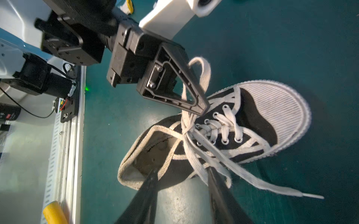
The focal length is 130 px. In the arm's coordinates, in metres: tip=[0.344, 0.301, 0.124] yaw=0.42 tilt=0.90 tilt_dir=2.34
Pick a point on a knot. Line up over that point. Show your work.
Knot: at (187, 132)
Going straight down, the gripper lands at: (192, 169)
Gap right in the picture ≈ -0.005 m
Gap up in the picture ≈ 0.035 m
Picture right, in the arm's axes = (cos(yaw), sin(yaw)) = (cos(0.42), sin(0.42)) = (0.913, 0.408)
Picture up, in the arm's axes = (-sin(yaw), cos(yaw)) = (-0.408, 0.913)
Move = gap right × picture right + gap up × picture up = -0.005 × (0.913, 0.408) + 0.035 × (-0.408, 0.913) = (-0.019, 0.030) m
Goal = tip + move = (0.344, 0.301) + (-0.019, 0.030) = (0.325, 0.331) m
Distance to move = √((-0.019)² + 0.030²) = 0.036 m
Already lined up (within 0.02 m)? 0.036 ≥ 0.02, so no
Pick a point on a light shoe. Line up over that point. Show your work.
Light shoe: at (258, 124)
Going straight down, the gripper lands at: (192, 169)
Gap right in the picture ≈ 0.070 m
Gap up in the picture ≈ 0.043 m
Picture right, in the arm's axes = (cos(yaw), sin(yaw)) = (cos(0.42), sin(0.42)) = (0.913, 0.408)
Picture up, in the arm's axes = (-sin(yaw), cos(yaw)) = (-0.408, 0.913)
Move = gap right × picture right + gap up × picture up = 0.070 × (0.913, 0.408) + 0.043 × (-0.408, 0.913) = (0.046, 0.068) m
Goal = tip + move = (0.344, 0.301) + (0.046, 0.068) = (0.390, 0.369) m
Distance to move = √(0.046² + 0.068²) = 0.082 m
Already lined up (within 0.02 m)? 0.082 ≥ 0.02, so no
